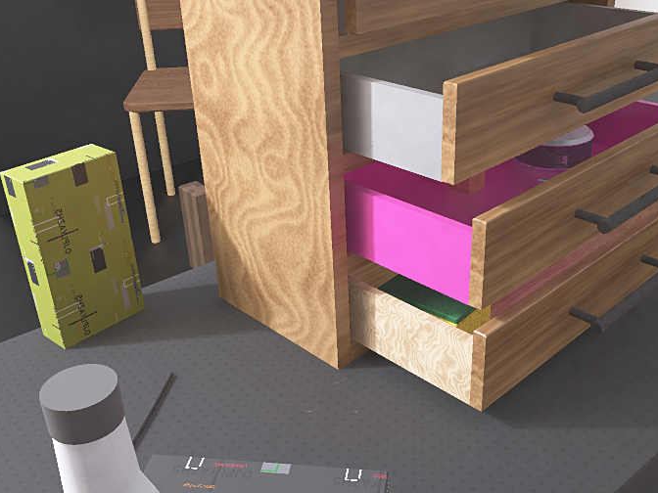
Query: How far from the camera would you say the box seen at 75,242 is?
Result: approximately 0.71 metres
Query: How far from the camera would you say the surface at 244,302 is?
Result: approximately 0.77 metres
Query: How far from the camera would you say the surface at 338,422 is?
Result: approximately 0.62 metres
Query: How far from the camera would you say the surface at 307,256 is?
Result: approximately 0.66 metres
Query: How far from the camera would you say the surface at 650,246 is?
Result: approximately 0.73 metres
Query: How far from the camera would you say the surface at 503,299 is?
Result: approximately 0.74 metres
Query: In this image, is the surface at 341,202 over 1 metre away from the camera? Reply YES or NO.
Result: NO
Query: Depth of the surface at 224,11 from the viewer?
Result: approximately 0.62 metres
